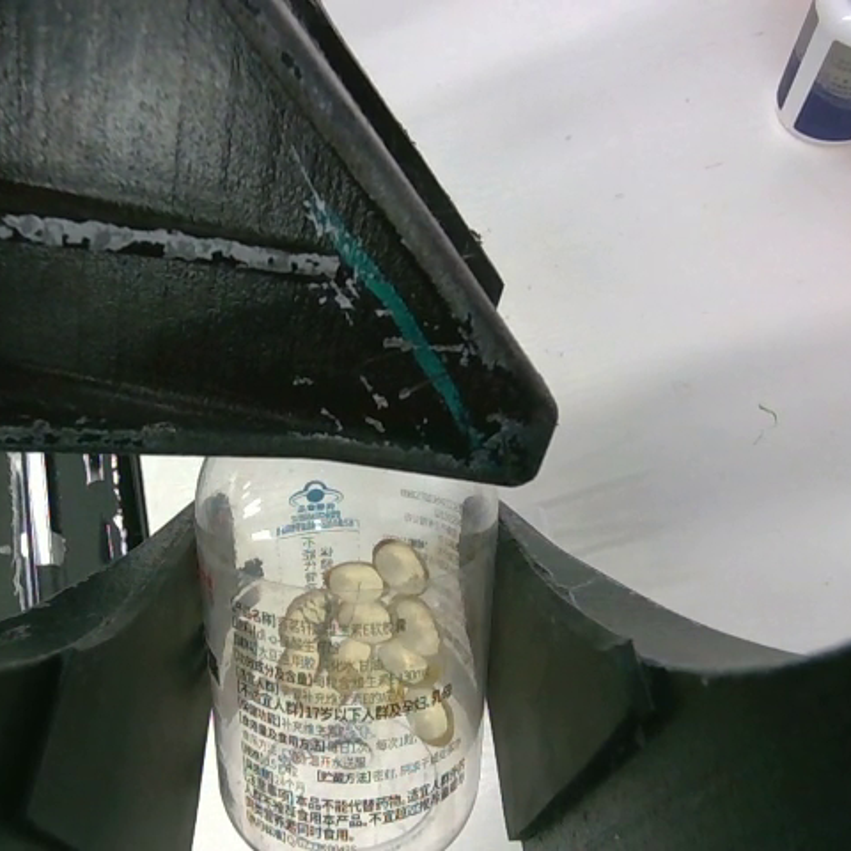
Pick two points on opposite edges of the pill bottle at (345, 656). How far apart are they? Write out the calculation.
Actual size ~ 4.4 cm
Edge pixels: (207, 653), (484, 660)
Size in pixels = sqrt((484 - 207)**2 + (660 - 653)**2) = 277 px
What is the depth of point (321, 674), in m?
0.10
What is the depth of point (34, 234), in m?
0.07
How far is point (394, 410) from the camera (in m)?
0.08
